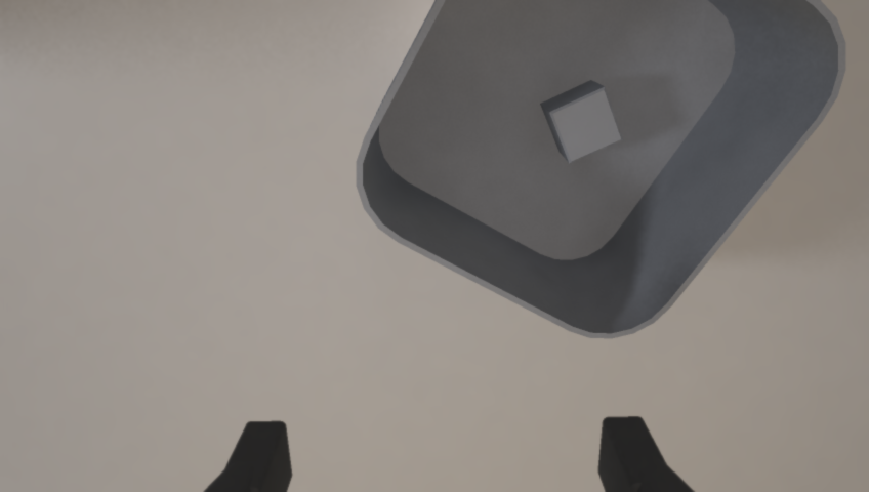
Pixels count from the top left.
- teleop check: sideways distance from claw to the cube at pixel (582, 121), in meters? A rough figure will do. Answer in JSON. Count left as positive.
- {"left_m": -0.05}
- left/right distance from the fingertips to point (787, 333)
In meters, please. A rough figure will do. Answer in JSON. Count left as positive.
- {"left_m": -0.16}
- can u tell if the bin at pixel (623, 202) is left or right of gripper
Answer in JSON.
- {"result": "right"}
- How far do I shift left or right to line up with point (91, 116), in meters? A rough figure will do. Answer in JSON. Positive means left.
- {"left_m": 0.14}
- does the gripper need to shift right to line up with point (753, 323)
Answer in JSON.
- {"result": true}
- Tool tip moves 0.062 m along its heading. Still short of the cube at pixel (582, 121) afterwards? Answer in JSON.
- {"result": true}
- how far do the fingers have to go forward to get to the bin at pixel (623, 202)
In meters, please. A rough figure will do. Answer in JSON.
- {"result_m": 0.13}
